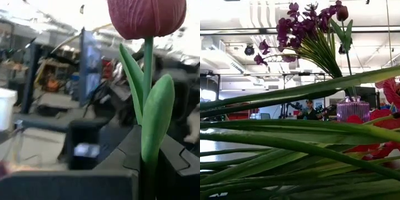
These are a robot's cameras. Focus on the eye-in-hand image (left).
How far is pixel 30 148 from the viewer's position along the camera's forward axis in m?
2.741

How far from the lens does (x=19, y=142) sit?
3.886ft

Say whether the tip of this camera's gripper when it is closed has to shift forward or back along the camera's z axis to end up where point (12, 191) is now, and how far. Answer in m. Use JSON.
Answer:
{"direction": "back", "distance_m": 0.067}

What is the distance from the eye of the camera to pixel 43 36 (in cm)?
473.7

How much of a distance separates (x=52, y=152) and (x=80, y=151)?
2.684m

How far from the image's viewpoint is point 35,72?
1046 millimetres

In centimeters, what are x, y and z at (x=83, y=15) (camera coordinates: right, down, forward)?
(-38.5, -202.9, 442.9)

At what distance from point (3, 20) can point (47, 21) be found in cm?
93.7

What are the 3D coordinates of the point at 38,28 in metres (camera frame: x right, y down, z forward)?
(-1.472, -1.751, 4.704)

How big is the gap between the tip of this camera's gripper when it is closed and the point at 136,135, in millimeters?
22

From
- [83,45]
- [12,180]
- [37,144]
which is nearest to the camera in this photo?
[12,180]

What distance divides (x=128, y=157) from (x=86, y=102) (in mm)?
1022

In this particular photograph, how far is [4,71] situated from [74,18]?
2070mm

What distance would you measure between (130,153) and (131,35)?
0.060 metres

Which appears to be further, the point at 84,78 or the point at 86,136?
the point at 84,78

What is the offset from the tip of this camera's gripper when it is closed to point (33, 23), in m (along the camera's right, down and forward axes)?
(-1.625, -1.882, 4.588)

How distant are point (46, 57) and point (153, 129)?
1.081 metres

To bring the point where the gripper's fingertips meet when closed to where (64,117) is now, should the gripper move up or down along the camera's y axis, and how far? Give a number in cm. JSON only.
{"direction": "down", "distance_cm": 8.5}

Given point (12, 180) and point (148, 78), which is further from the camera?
point (148, 78)

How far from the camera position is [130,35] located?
94 mm

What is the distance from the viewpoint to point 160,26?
0.087 metres

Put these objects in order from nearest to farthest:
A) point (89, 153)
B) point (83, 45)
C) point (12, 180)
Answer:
point (12, 180) → point (89, 153) → point (83, 45)

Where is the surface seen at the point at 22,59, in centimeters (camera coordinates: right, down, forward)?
(-185.7, -99.8, 474.8)

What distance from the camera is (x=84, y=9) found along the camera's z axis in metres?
4.394

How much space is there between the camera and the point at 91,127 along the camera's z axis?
199 millimetres

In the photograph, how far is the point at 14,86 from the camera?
3953 millimetres

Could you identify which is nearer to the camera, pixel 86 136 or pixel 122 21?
pixel 122 21
